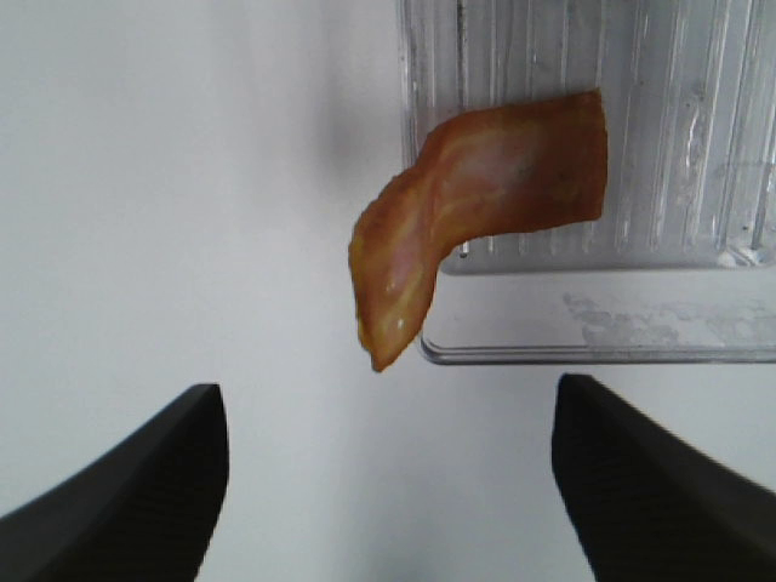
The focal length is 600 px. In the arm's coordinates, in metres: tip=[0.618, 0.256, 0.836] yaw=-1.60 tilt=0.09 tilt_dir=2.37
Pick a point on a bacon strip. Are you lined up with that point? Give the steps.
Bacon strip: at (513, 169)
Spot straight below the gripper: (390, 347)
Offset right in the picture ≈ 0.038 m
Offset up in the picture ≈ 0.026 m
Picture right, in the arm's axes = (cos(yaw), sin(yaw)) = (cos(-1.60), sin(-1.60)) = (-0.029, -1.000)
Picture up, in the arm's axes = (-sin(yaw), cos(yaw)) = (1.000, -0.029)
Move = offset right × picture right + offset up × picture up = 0.038 × (-0.029, -1.000) + 0.026 × (1.000, -0.029) = (0.025, -0.039) m
New position = tip + move = (0.618, 0.256) + (0.025, -0.039) = (0.643, 0.217) m
Length of the move = √(0.025² + (-0.039)²) = 0.046 m
Lined up (within 0.02 m)? 0.046 ≥ 0.02, so no
